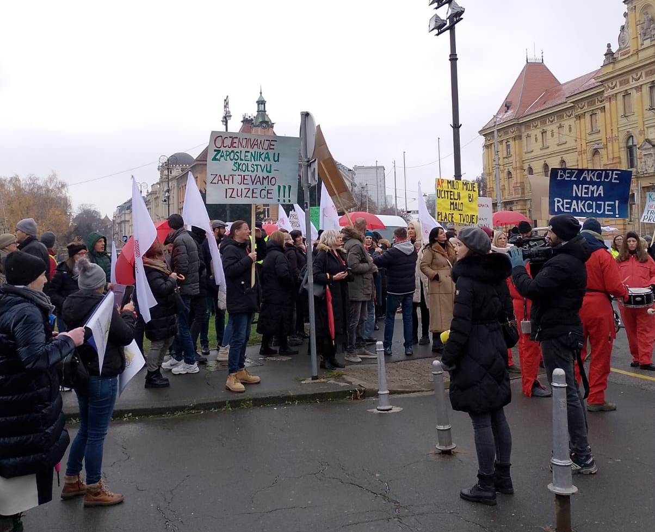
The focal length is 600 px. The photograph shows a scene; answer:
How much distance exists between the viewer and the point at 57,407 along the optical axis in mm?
3811

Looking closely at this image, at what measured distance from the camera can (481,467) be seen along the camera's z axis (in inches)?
172

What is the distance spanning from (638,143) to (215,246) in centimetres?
5963

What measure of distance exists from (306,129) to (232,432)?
4130 millimetres

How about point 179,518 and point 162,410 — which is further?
point 162,410

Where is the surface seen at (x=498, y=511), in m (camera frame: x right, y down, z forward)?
(1.21, 1.74, 4.23)

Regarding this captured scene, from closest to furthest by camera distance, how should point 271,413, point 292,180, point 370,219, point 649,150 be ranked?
point 271,413, point 292,180, point 370,219, point 649,150

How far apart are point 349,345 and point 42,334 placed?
6.60 meters

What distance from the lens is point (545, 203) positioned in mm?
11398

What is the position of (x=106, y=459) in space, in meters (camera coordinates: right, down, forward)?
(-2.03, 1.78, 5.51)

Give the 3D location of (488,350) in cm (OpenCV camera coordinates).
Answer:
(118, 62, 439)

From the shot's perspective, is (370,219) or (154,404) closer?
(154,404)

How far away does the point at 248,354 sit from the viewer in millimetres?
10016

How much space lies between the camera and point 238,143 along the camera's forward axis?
8.05 m

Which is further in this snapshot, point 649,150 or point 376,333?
point 649,150

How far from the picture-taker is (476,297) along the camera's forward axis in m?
4.41

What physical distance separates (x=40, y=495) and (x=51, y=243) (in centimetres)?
606

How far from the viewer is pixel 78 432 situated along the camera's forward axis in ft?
15.0

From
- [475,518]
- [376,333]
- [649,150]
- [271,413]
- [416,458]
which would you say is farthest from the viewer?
[649,150]

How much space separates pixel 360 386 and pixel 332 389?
39 centimetres

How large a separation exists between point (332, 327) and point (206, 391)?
6.70 feet

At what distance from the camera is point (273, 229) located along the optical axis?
61.4 feet

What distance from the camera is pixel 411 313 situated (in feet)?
32.9
